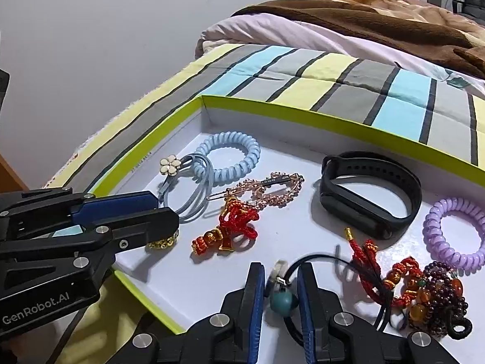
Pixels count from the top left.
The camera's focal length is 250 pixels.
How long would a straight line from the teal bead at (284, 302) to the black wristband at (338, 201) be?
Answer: Roughly 0.062 meters
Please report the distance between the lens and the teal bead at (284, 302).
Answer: Roughly 0.112 meters
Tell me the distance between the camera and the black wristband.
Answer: Roughly 0.139 meters
